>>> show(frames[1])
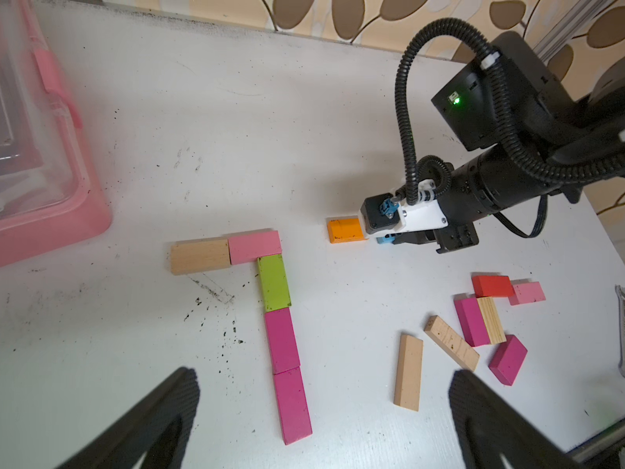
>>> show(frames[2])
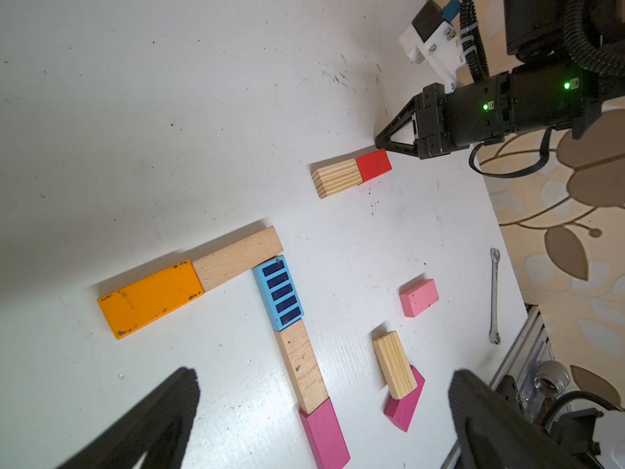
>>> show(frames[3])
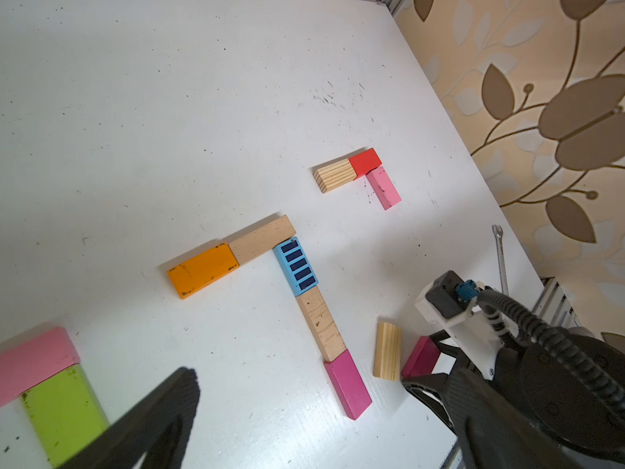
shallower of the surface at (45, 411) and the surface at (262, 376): The surface at (45, 411)
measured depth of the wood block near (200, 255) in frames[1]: 297 mm
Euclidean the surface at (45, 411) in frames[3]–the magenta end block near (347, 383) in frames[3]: 239 mm
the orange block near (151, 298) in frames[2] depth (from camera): 187 mm
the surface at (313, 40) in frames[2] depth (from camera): 329 mm
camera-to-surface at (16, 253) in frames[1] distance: 256 mm
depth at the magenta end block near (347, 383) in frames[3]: 278 mm
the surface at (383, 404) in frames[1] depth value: 298 mm
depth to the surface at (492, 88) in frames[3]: 545 mm
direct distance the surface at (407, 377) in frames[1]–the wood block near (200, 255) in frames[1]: 273 mm
